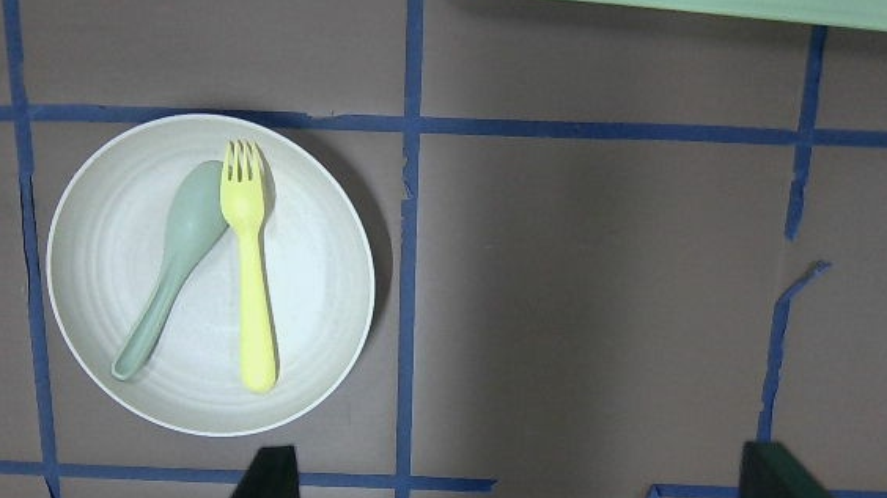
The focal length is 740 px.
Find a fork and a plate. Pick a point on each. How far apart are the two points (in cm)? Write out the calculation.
Fork: pixel (242, 198), depth: about 43.8 cm
Plate: pixel (107, 231), depth: about 45.8 cm
Offset in the image plane: about 9.2 cm
Depth offset = 45.8 - 43.8 = 2.0 cm
Total distance = sqrt(offset in the image plane^2 + depth offset^2) = sqrt(9.2^2 + 2.0^2) = 9.4 cm
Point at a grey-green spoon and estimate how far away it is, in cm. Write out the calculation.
Pixel: (194, 227)
Edge pixels: (144, 363), (218, 163)
Size in pixels = sqrt((218 - 144)^2 + (363 - 163)^2) = 213 px
True size: about 13.8 cm
Depth = focal length * true size / size in pixels = 740 * 13.8 / 213 = 47.9 cm
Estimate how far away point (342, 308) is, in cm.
46.7
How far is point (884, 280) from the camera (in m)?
0.467
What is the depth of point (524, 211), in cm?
46.0
